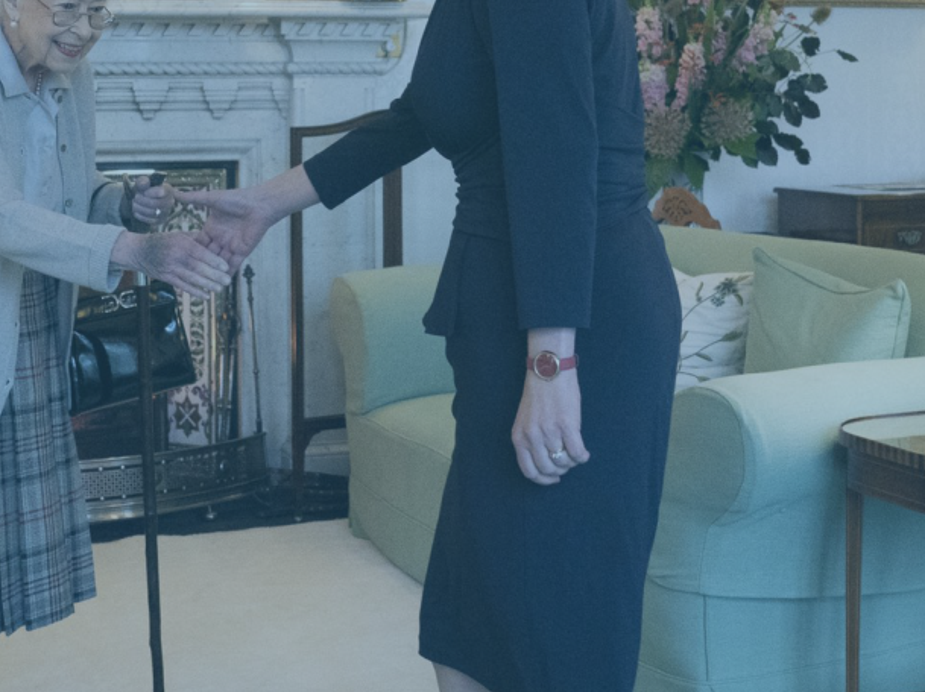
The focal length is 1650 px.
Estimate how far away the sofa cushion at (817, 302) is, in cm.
310.2
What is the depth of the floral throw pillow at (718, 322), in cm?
338.3
